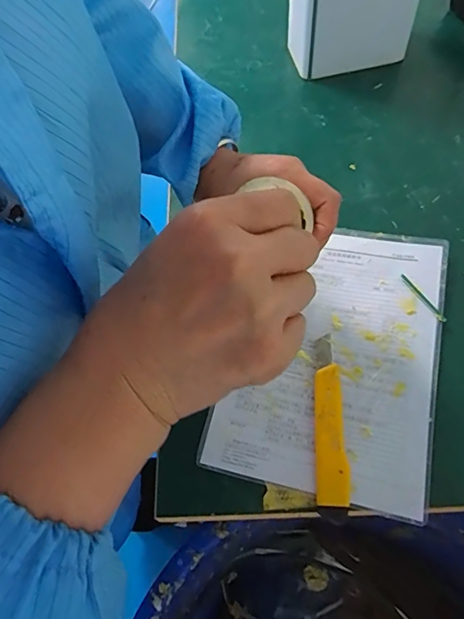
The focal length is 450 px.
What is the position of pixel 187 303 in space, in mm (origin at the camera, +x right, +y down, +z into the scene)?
(-17, -2, 176)

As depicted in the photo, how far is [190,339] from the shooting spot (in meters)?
0.178

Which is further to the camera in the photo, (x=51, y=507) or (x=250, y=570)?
(x=250, y=570)

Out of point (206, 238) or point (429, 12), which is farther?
point (429, 12)

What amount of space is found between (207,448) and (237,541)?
237mm

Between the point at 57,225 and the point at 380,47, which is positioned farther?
the point at 380,47

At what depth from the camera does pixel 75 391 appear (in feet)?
0.589

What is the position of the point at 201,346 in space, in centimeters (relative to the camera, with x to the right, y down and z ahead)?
(-1.2, 1.4, 17.7)

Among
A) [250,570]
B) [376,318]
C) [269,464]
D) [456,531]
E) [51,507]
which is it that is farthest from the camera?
[250,570]

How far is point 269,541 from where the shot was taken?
71.9 cm

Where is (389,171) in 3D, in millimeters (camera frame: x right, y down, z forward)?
(211, -185, 607)

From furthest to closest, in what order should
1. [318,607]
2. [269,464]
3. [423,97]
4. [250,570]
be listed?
[250,570]
[318,607]
[423,97]
[269,464]

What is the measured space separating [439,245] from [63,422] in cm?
47.8

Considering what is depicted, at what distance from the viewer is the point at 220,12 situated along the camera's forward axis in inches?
31.24

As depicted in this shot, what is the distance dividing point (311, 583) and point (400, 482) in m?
0.456

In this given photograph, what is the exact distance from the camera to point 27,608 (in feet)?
0.489

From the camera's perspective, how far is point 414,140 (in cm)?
62.4

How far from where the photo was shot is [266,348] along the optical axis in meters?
0.176

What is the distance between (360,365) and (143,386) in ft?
1.137

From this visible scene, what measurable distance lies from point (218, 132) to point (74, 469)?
0.868 feet

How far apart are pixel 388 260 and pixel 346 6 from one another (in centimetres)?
36.8

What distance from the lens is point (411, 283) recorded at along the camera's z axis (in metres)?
0.513

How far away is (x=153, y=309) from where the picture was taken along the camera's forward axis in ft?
0.592
